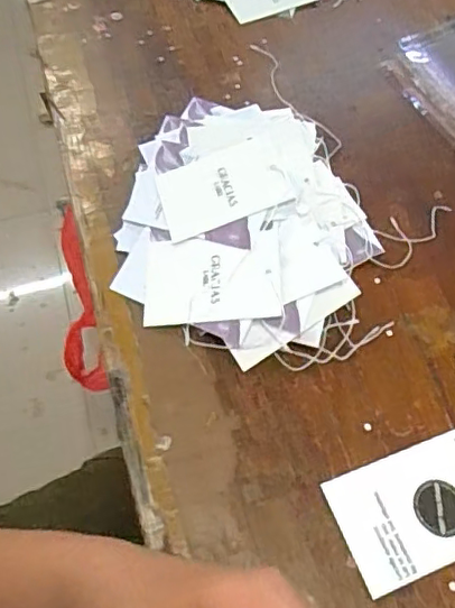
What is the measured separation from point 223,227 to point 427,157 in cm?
19.6

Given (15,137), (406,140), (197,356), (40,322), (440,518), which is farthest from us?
(15,137)

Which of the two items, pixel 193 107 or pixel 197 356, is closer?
pixel 197 356

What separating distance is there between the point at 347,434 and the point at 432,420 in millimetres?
53

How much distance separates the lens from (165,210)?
44.8 cm

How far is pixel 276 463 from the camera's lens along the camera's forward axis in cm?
38.1

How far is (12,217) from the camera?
1.398m

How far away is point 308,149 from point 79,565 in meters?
0.326

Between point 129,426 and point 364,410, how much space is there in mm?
143

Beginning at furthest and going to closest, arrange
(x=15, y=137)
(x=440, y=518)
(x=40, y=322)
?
1. (x=15, y=137)
2. (x=40, y=322)
3. (x=440, y=518)

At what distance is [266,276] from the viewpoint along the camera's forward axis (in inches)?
16.29

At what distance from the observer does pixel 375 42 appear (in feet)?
1.905

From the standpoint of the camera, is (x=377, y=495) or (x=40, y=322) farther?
(x=40, y=322)

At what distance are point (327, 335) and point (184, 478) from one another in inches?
4.95

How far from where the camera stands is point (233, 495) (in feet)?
1.219

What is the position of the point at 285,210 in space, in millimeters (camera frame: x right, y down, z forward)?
(39, -64, 429)

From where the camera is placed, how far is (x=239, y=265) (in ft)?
1.380

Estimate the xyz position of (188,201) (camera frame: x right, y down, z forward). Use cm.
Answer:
(-2.7, -7.3, 44.6)

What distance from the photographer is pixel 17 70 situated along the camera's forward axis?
153.2 centimetres

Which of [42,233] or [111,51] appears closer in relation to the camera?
[111,51]

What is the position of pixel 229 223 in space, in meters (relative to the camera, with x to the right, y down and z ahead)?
(0.001, -0.055, 0.432)

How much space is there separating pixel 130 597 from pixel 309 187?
0.984 feet

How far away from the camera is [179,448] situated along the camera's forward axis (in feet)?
1.261
